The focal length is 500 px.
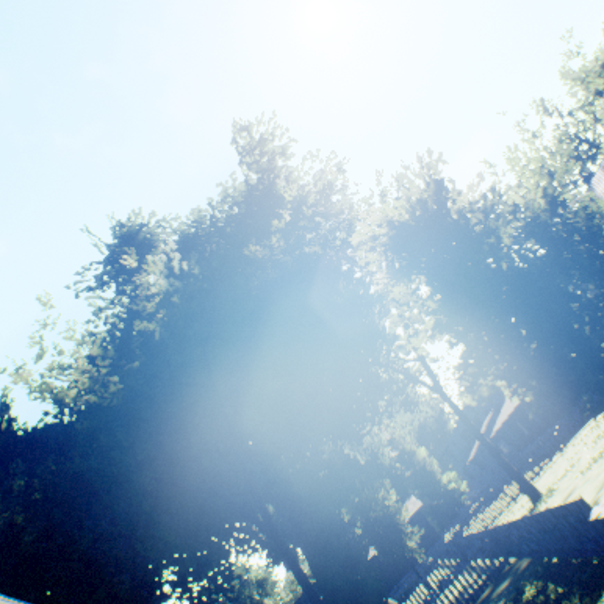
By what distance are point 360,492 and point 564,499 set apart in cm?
2030

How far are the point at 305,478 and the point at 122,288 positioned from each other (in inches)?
1660

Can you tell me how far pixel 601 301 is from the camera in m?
7.88

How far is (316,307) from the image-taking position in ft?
93.7

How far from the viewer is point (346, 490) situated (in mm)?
71978

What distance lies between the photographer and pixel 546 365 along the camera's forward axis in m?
8.68

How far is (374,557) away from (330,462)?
17523 mm

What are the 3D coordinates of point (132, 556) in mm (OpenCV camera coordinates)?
(-8419, 12567, 28758)

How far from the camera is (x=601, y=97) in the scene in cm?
1114

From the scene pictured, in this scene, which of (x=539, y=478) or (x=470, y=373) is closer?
(x=470, y=373)

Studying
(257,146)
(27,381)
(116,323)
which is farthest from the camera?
(116,323)

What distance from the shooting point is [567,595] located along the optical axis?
37.2 feet

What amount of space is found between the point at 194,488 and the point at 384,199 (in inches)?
667

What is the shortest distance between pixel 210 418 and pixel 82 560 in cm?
1199

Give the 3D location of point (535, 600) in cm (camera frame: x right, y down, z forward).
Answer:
(575, 707, 1283)

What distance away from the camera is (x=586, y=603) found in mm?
9727

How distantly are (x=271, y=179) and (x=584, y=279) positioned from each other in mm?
36628

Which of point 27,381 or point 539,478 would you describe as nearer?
point 27,381

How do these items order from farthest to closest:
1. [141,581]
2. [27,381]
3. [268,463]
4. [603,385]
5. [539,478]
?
[268,463]
[539,478]
[141,581]
[27,381]
[603,385]

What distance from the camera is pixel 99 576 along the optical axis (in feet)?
90.4

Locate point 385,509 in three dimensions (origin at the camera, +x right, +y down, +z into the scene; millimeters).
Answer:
(5923, 13669, 36056)

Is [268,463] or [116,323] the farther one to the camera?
[116,323]

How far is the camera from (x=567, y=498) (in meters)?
20.1
